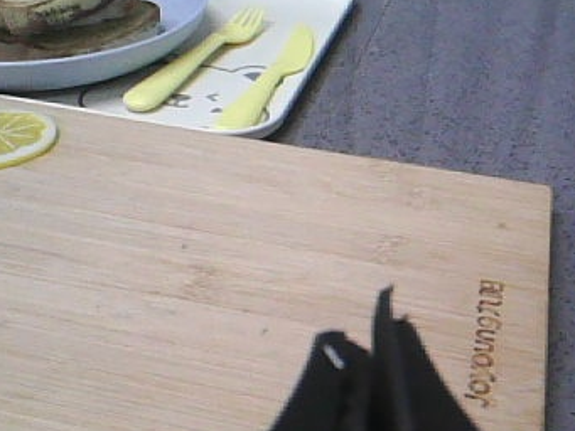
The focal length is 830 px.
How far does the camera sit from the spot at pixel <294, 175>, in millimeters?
416 mm
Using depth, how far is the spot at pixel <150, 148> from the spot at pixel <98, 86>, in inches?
4.3 in
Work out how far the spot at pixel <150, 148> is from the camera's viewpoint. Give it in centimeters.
43.5 cm
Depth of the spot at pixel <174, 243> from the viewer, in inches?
14.6 in
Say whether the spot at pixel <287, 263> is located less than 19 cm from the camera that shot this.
no
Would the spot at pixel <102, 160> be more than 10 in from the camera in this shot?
yes
